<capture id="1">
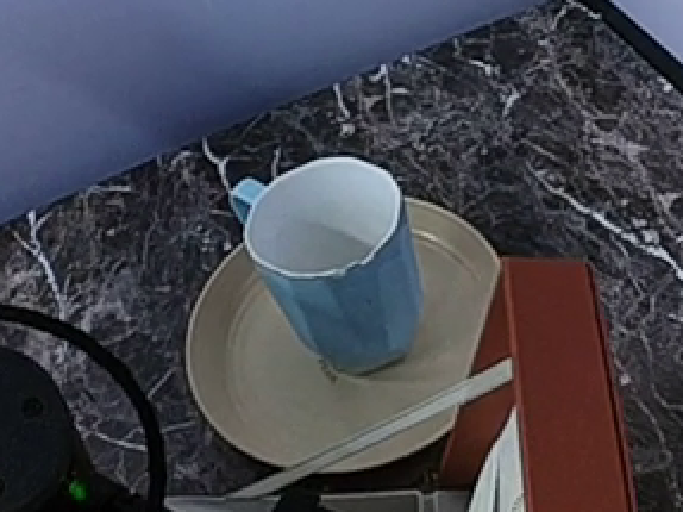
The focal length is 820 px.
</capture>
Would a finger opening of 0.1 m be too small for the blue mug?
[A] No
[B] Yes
[A]
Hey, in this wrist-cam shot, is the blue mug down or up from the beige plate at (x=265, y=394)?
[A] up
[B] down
[A]
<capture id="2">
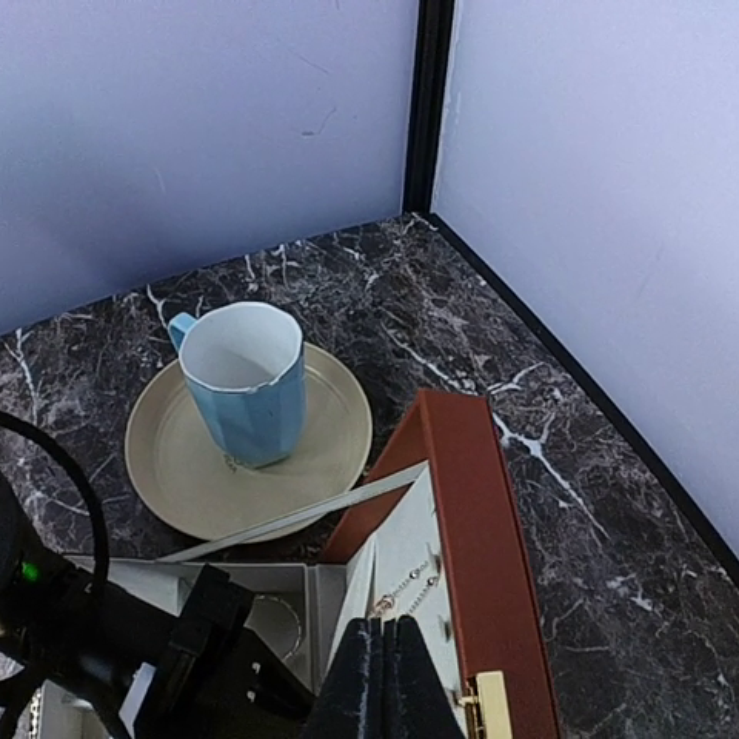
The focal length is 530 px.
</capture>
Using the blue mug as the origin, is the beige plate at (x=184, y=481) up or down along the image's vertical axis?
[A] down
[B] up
[A]
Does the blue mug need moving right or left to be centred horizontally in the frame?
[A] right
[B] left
[A]
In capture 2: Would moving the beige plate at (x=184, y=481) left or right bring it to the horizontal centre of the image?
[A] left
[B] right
[B]
